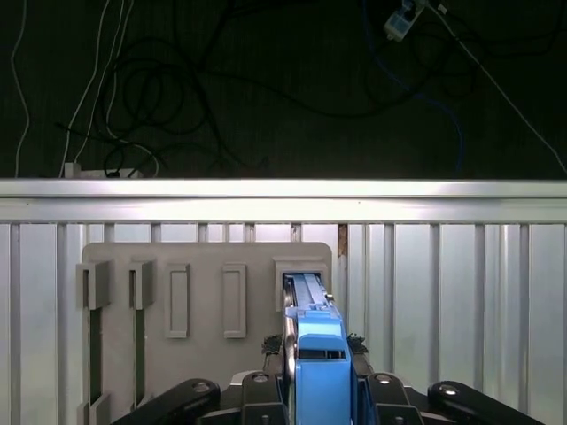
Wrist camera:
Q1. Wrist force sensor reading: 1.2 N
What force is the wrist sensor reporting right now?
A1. The wrist sensor is reporting a force of 1.2 N.

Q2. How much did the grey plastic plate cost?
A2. Can't tell from the photo.

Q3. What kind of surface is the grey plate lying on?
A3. A ridged, silvery metal surface.

Q4. Depth estimate for the spot at column 321, row 371, please. No need to be exact.
A4. 130 mm

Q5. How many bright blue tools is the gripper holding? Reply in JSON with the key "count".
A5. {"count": 1}

